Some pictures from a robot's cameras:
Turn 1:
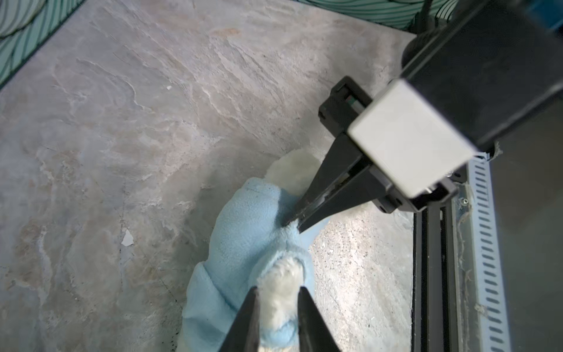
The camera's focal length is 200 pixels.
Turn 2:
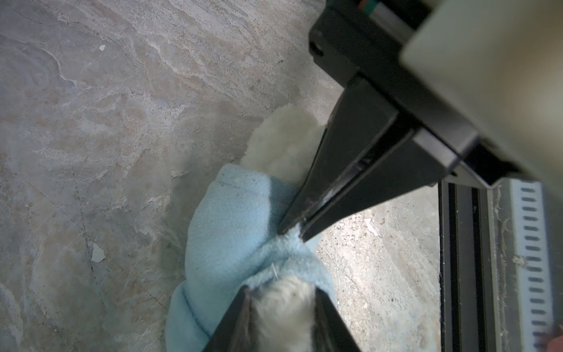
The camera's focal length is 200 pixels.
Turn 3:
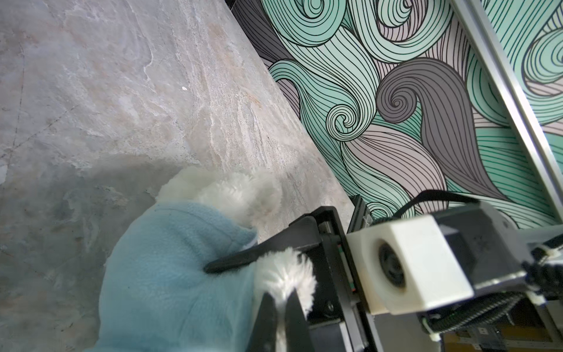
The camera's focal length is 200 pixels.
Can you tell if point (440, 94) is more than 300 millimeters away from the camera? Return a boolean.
true
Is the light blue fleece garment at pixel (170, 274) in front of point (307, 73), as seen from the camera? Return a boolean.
true
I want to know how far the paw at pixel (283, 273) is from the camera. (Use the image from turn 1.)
approx. 121 millimeters
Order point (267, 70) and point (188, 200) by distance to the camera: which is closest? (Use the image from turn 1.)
point (188, 200)
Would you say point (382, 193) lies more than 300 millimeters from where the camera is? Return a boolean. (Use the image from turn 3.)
true
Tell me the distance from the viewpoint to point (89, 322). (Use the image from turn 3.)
approx. 177 millimeters
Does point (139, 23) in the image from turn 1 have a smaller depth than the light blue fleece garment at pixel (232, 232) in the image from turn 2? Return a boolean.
false
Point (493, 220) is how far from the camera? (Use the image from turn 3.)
approx. 82 millimeters
